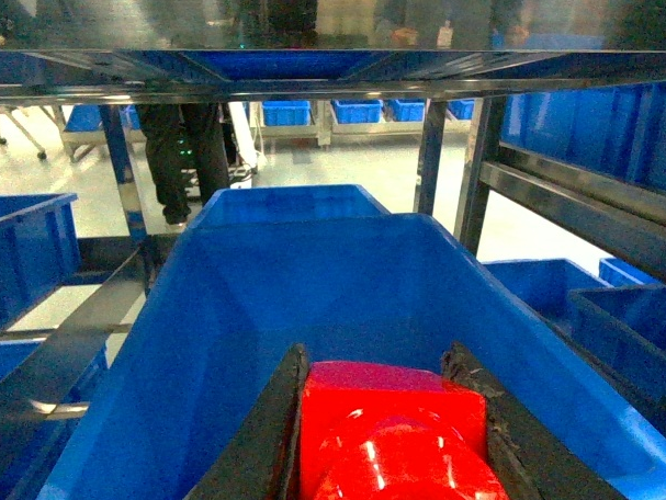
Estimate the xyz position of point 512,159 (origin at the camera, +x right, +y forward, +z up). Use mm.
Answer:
(373, 915, 188)

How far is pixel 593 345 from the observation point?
29.72 inches

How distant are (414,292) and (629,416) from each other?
0.383 metres

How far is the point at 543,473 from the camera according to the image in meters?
0.064

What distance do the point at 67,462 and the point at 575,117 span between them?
0.855 m

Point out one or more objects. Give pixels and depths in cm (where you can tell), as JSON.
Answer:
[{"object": "dark blue crate", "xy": [306, 279]}, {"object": "shelf", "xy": [306, 91]}, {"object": "red block", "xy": [394, 443], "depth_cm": 6.5}]

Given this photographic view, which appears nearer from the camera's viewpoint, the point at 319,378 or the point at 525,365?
the point at 319,378

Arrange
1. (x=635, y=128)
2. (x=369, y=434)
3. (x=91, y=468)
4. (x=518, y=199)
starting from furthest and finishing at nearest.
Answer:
1. (x=518, y=199)
2. (x=635, y=128)
3. (x=91, y=468)
4. (x=369, y=434)

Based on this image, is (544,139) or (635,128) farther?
(544,139)

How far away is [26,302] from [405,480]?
0.889 metres

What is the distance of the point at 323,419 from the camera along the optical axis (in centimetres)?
7.4

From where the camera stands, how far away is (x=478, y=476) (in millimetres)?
63

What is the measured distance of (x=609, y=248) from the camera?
2.015 ft

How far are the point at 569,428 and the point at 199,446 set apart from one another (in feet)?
1.104

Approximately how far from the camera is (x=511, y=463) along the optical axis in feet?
0.223

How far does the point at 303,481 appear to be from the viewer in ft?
0.239

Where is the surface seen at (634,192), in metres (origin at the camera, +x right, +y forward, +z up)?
(0.412, 0.600, 0.079)

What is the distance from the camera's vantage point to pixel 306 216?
3.472ft
